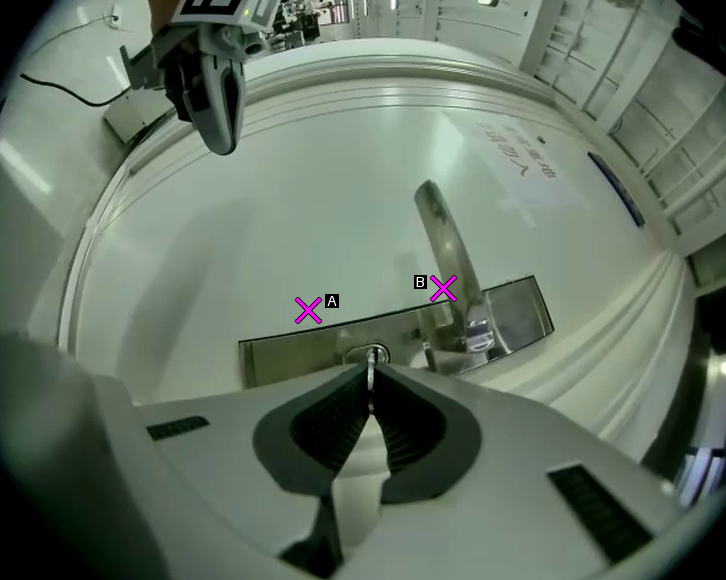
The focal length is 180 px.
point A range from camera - 18.4 cm
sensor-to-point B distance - 18.1 cm
